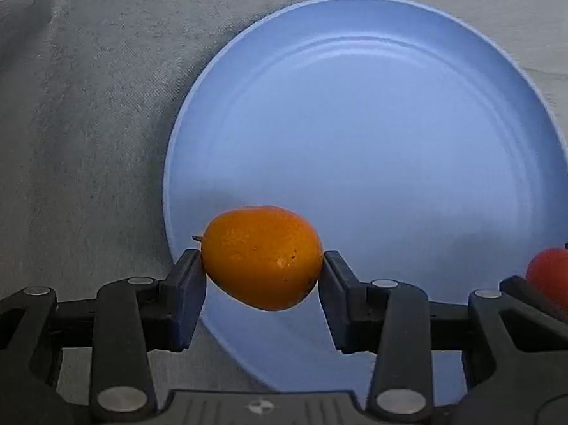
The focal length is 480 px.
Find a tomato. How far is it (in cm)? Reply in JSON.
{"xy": [561, 279], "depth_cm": 14.5}
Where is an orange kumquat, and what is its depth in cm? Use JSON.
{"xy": [262, 258], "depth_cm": 13.6}
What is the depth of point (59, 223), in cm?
19.9
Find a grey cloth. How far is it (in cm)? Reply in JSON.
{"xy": [22, 102], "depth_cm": 21.3}
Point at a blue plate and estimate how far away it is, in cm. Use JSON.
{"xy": [367, 129], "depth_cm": 21.4}
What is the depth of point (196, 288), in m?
0.13
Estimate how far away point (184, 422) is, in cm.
5.3
